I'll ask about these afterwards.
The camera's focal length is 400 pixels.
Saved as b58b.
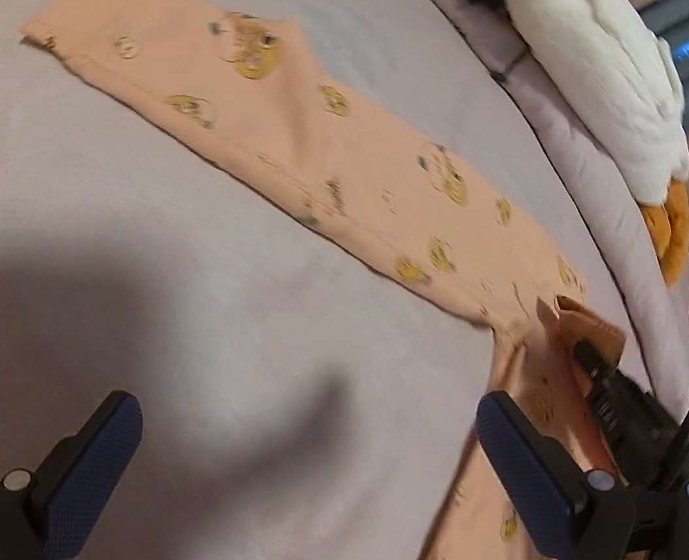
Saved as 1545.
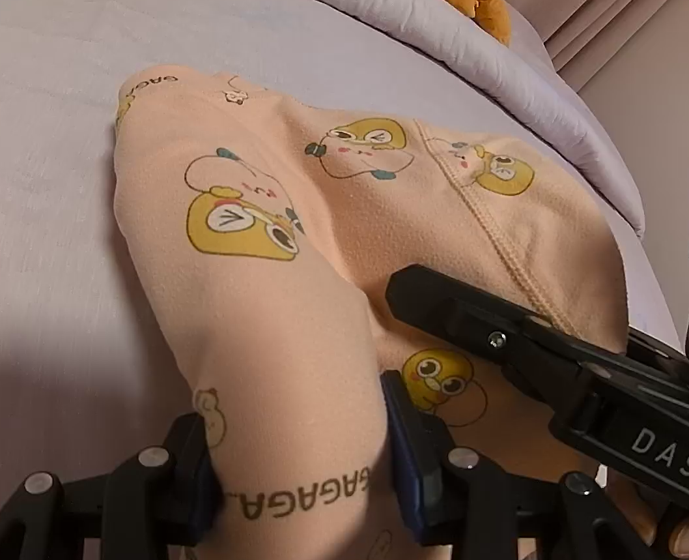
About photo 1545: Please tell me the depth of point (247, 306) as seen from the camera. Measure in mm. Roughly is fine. approximately 82mm
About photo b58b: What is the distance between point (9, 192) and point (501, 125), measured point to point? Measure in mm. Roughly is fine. approximately 407mm
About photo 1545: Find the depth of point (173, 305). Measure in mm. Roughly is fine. approximately 87mm
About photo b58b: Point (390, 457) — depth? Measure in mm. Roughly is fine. approximately 153mm
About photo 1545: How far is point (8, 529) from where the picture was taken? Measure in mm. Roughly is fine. approximately 41mm
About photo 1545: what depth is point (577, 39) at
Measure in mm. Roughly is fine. approximately 1144mm
